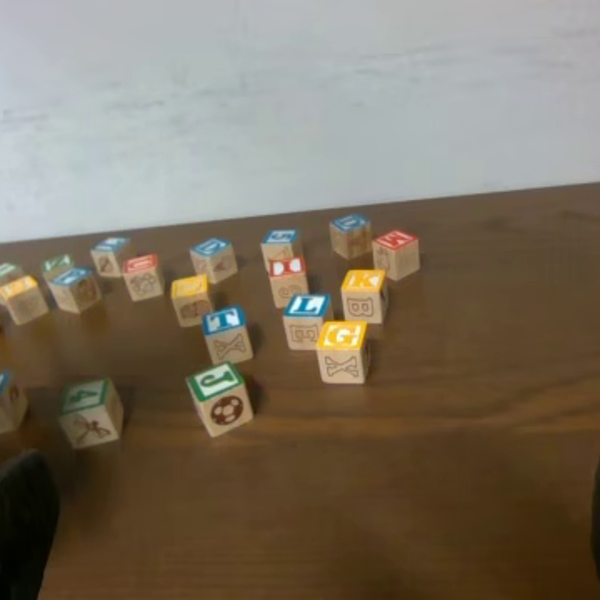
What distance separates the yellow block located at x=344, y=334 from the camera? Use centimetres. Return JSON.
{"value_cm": 35.5}
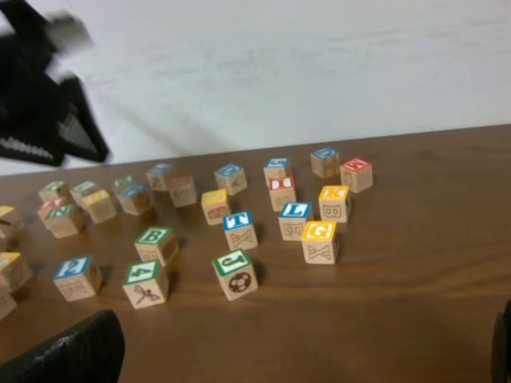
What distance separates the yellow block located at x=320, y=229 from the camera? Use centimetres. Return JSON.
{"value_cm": 35.5}
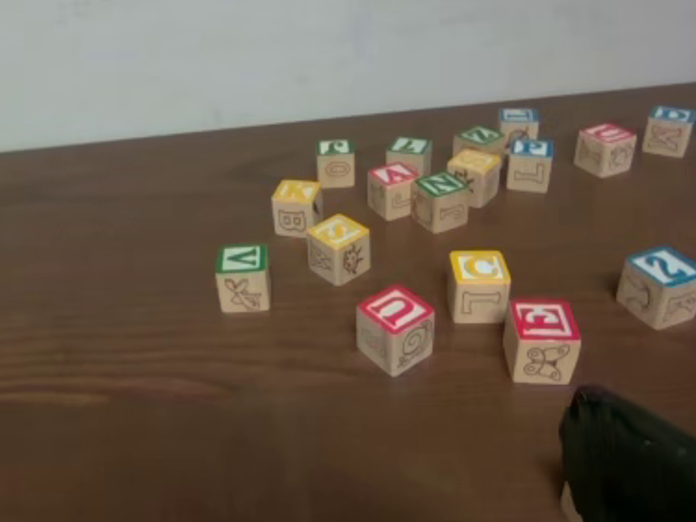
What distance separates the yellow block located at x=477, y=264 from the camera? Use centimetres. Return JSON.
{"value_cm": 34.0}
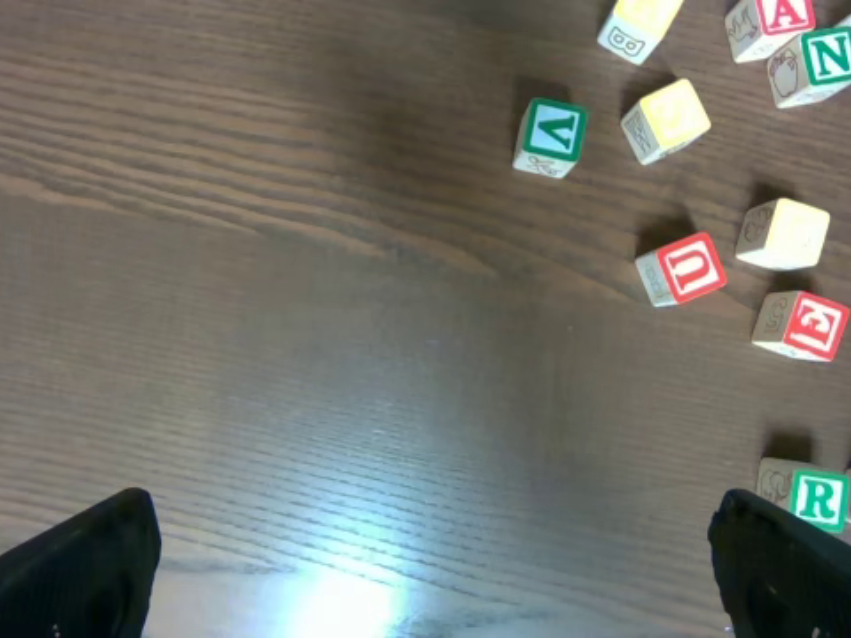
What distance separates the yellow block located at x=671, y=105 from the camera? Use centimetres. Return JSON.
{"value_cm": 30.0}
